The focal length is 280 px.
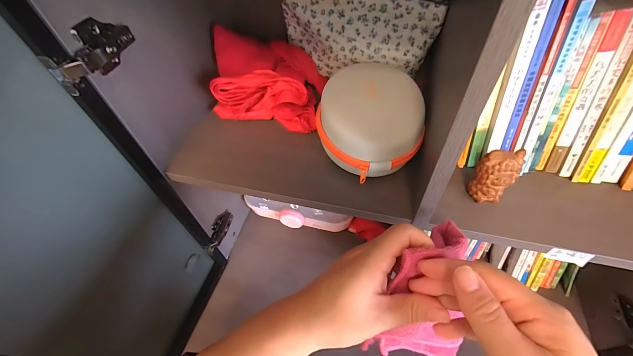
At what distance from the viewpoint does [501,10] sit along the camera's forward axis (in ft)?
0.549

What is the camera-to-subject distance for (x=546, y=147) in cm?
36.8

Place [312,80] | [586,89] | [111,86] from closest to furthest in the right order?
[586,89], [111,86], [312,80]

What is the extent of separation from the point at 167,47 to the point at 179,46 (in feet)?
0.077

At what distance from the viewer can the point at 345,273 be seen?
214 millimetres

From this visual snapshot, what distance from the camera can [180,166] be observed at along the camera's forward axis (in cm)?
48.2

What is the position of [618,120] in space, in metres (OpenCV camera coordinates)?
(0.332, -0.063, 0.310)

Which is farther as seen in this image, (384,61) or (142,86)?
(384,61)

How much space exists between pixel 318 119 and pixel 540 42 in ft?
0.848

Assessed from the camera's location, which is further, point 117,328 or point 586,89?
point 117,328

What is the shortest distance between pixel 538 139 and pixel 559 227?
0.154 metres

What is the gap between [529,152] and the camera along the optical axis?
0.357m

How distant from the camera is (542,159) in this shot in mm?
384

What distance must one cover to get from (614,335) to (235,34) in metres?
0.806

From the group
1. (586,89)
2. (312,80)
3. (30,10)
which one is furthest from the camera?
(312,80)

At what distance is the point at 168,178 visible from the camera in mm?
452

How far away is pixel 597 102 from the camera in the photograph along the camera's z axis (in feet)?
1.010

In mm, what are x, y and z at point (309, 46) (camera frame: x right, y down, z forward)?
(-12, -226, 484)

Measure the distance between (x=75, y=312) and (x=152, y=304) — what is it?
0.396 feet

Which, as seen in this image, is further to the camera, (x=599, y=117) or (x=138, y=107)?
(x=138, y=107)

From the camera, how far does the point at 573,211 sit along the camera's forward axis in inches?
15.68

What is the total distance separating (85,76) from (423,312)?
39.7 centimetres

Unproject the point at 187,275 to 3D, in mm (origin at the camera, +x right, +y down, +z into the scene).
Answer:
(-255, 193, 555)
